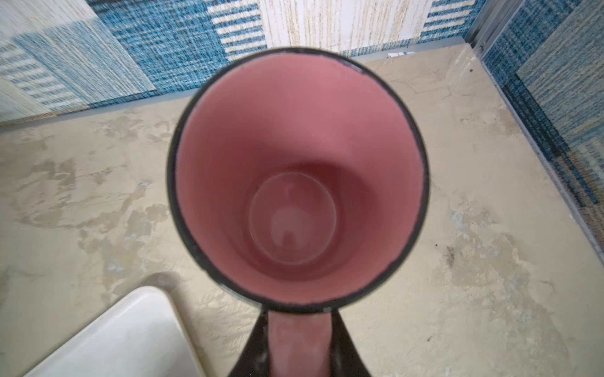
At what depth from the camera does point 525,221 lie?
0.236 m

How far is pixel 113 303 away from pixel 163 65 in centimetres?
32.8

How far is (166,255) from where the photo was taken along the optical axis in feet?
0.854

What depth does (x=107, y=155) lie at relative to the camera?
0.326 m

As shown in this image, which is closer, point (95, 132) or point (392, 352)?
point (392, 352)

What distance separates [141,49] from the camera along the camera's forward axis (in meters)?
0.321

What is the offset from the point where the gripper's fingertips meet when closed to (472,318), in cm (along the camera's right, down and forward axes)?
(17.3, 7.2, 11.5)

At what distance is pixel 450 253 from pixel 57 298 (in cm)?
46.0

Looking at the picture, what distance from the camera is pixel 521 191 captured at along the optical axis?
0.247 m

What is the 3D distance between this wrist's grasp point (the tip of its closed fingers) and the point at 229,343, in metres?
0.178

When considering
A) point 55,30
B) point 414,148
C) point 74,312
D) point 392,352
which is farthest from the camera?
point 55,30

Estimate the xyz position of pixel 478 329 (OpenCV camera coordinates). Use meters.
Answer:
(0.175, 0.130, 0.206)

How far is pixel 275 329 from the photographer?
60mm

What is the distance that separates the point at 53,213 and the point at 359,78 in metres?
0.436

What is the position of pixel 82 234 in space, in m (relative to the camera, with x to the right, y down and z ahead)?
(-0.287, 0.061, 0.282)

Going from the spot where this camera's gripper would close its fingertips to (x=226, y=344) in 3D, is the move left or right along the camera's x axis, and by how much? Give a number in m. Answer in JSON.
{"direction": "left", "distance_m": 0.074}

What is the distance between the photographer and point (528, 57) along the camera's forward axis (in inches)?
12.08

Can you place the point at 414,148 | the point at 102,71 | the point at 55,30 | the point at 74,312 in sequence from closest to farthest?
the point at 414,148 < the point at 74,312 < the point at 55,30 < the point at 102,71

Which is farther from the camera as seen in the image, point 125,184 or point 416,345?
point 125,184

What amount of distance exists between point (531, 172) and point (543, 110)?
0.115m

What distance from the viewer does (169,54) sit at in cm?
33.3

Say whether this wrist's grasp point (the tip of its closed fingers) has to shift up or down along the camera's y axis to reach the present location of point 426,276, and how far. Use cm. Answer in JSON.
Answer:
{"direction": "down", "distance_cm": 4.0}

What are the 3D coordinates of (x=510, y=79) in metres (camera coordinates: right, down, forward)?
(0.337, -0.159, 0.337)

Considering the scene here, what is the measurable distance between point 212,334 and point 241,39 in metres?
0.375

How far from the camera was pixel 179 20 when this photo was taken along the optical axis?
295 mm

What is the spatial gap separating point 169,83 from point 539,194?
0.551 meters
